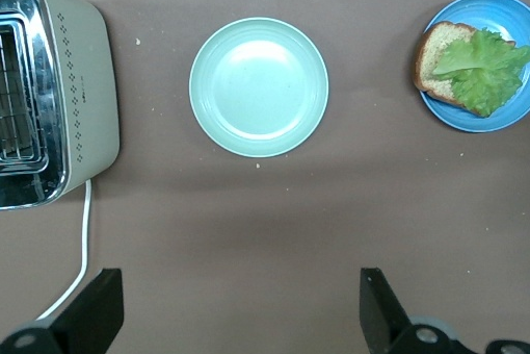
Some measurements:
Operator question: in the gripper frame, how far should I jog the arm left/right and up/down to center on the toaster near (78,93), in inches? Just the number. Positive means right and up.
(-8.1, 2.8)
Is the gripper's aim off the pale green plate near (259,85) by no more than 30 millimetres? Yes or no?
no
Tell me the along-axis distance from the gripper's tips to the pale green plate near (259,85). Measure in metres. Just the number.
0.431
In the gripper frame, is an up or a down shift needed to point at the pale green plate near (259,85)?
up
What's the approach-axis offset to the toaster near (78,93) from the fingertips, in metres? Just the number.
0.300
